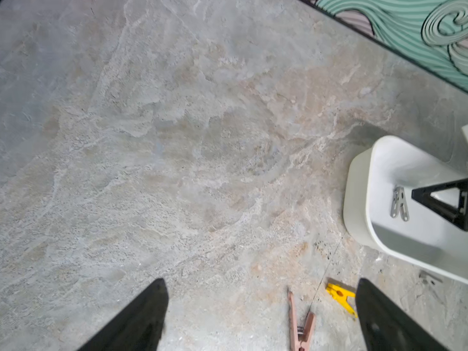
Given a maximum fingertip travel of 30 centimetres, is the pink clothespin at (301,334) within reach of the gripper?
1. Yes 2. No
1
To be centred horizontally in the shot, must the yellow clothespin at (339,293) move to the right or to the left?
1. left 2. right
1
Does the gripper overshoot the yellow clothespin at (339,293) with its fingertips when it advances 7.9 centimetres in its pointing direction?
1. No 2. Yes
1
